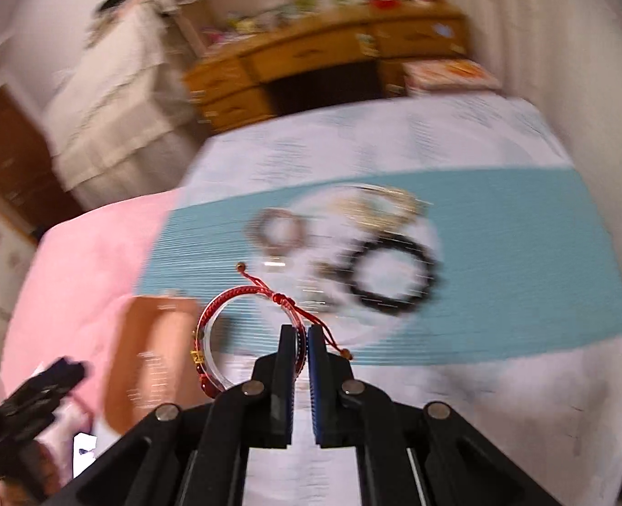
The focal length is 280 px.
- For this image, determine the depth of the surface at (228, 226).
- 0.38 m
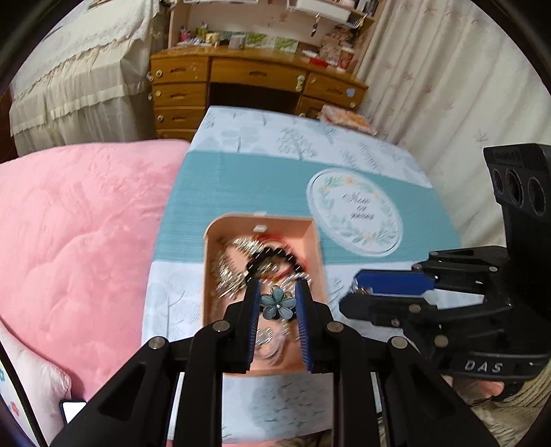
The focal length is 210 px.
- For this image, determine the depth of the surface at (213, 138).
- 0.40 m
